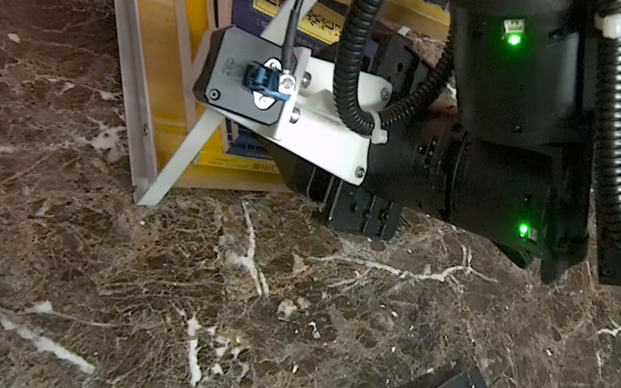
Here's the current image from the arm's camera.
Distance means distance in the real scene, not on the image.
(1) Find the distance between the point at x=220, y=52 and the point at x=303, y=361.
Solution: 230 millimetres
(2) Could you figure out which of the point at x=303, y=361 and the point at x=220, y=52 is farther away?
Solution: the point at x=303, y=361
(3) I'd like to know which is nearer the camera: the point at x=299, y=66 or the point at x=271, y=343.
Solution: the point at x=299, y=66
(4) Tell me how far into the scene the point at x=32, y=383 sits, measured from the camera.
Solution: 309 millimetres
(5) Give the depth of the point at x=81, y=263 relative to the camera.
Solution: 347 millimetres
